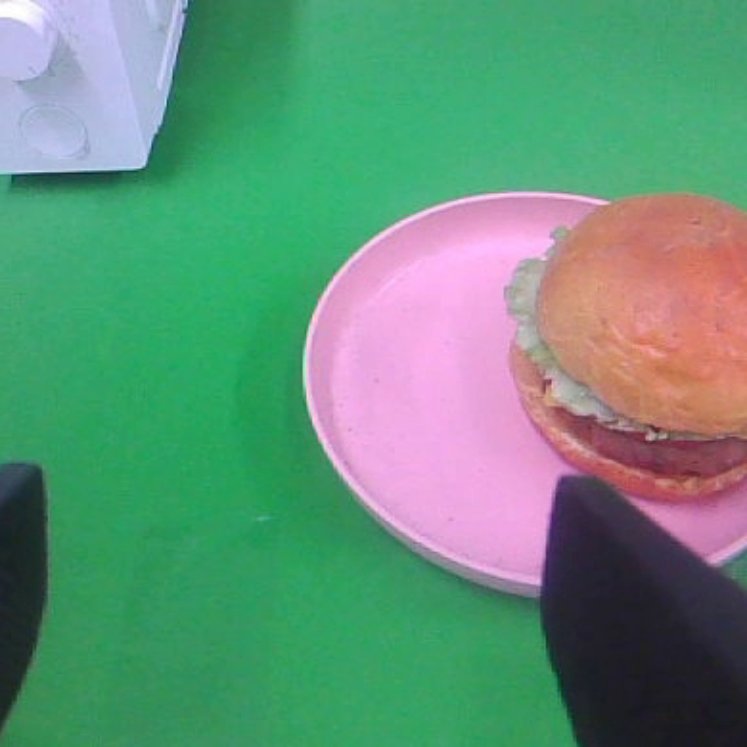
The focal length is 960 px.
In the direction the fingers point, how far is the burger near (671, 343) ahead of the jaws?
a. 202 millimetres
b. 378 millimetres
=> a
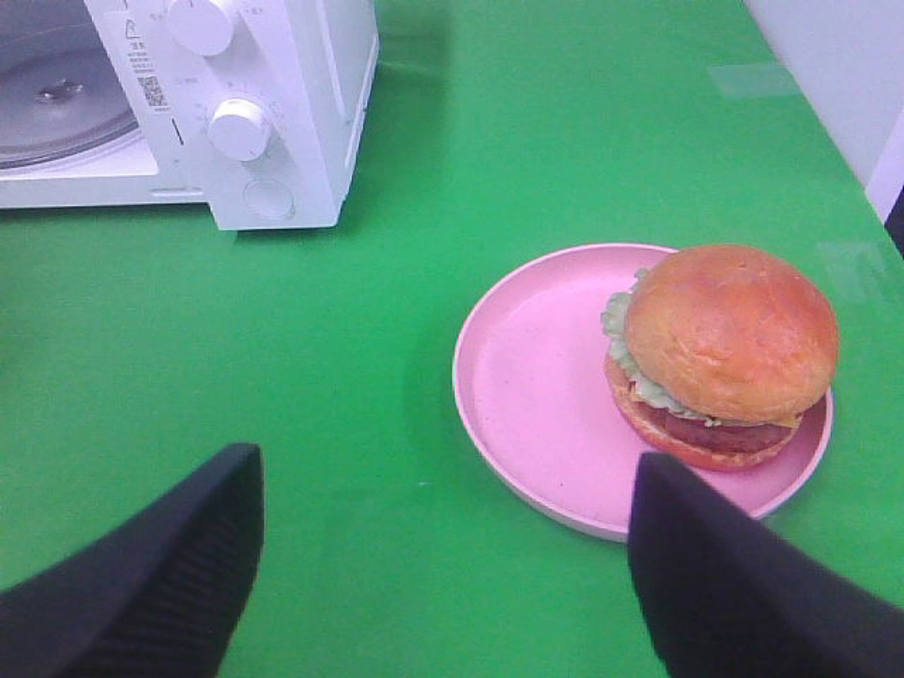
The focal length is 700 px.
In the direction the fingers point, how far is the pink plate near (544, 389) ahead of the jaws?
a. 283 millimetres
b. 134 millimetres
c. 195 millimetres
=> a
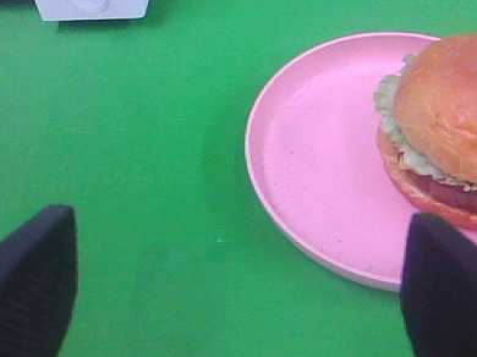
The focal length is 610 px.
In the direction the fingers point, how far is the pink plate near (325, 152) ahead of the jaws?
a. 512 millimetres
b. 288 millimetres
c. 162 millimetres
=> b
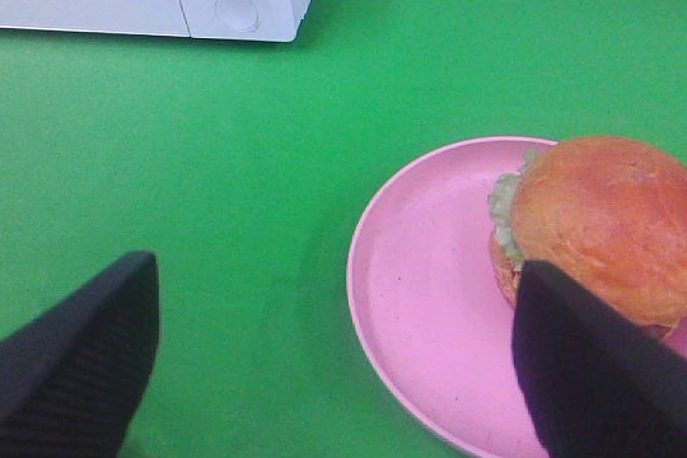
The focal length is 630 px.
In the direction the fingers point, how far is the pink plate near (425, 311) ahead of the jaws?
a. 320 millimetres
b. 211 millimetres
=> b
